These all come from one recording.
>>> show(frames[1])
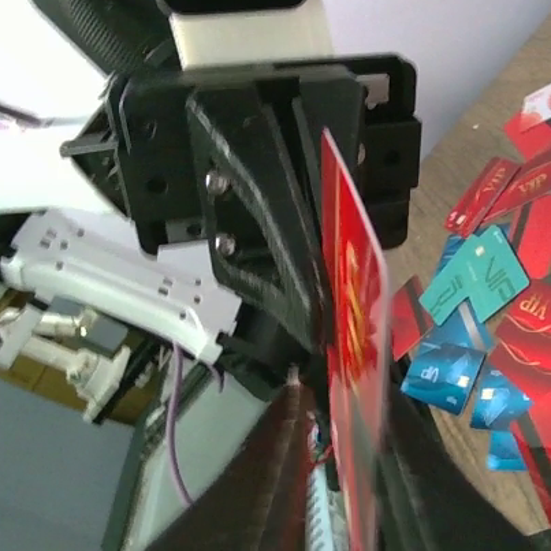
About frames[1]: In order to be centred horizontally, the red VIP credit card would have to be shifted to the left.
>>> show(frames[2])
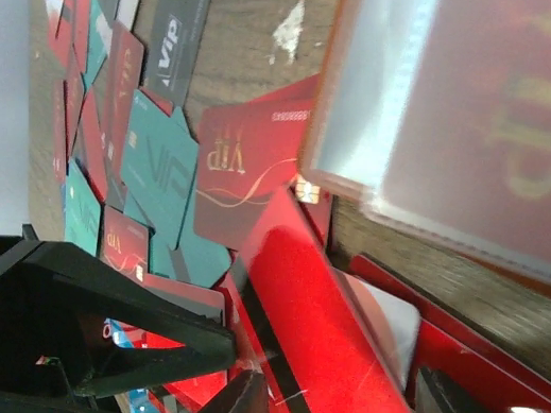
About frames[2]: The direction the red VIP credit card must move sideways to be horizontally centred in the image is right.
